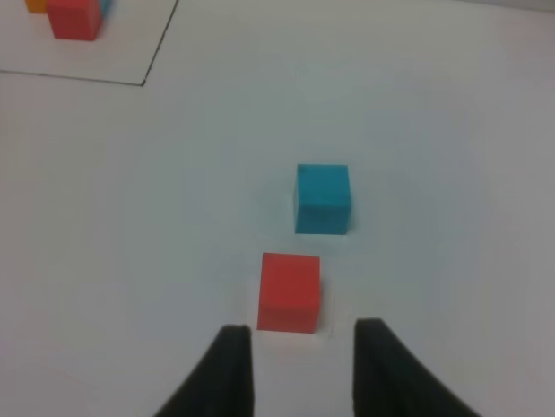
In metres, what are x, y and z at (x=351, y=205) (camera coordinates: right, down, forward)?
(0.055, -0.002, 0.410)

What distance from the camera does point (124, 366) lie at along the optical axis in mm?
360

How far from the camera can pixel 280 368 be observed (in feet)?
1.207

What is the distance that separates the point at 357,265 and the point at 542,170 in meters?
0.213

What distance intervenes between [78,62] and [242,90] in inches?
6.46

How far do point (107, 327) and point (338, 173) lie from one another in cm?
20.3

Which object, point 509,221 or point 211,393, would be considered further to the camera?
point 509,221

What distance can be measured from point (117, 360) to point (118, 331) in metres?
0.021

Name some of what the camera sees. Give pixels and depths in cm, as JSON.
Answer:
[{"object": "blue cube", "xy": [324, 197], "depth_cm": 41.0}, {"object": "red cube", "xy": [289, 291], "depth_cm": 36.2}]

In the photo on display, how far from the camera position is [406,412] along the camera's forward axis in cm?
8.1

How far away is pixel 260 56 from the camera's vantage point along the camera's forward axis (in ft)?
1.890

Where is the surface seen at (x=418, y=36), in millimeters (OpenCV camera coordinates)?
(159, -195, 622)

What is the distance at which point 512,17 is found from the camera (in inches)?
26.11

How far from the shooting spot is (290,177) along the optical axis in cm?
47.5

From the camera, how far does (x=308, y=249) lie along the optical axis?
0.430 metres

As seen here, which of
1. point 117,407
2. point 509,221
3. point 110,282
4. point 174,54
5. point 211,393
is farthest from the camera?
point 174,54

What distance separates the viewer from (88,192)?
0.446 metres
